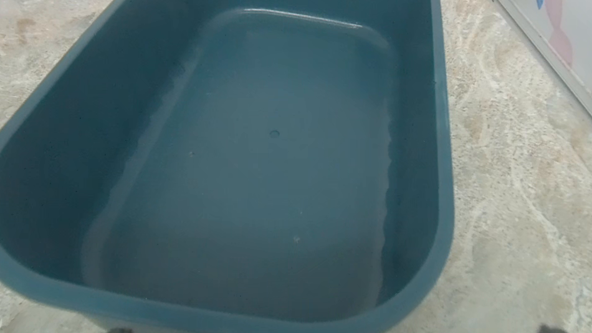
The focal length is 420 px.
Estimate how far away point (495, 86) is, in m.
0.30
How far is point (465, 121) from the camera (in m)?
0.27
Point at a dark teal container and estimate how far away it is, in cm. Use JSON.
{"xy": [212, 187], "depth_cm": 21.6}
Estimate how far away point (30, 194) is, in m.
0.16
